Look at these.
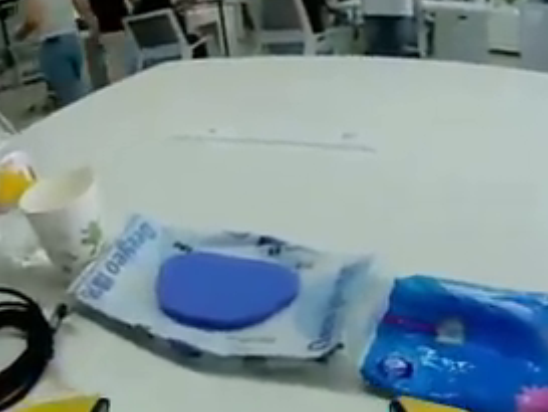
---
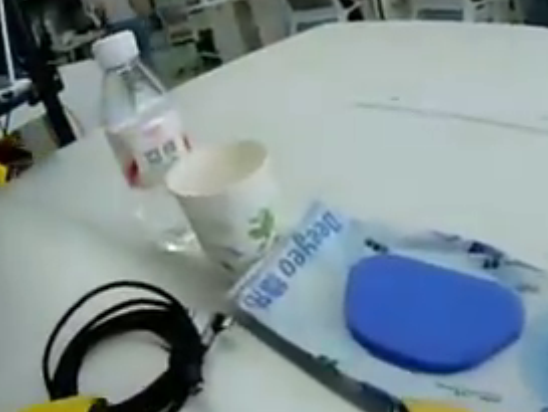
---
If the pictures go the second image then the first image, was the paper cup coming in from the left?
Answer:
no
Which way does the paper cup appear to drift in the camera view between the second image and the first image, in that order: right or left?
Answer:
left
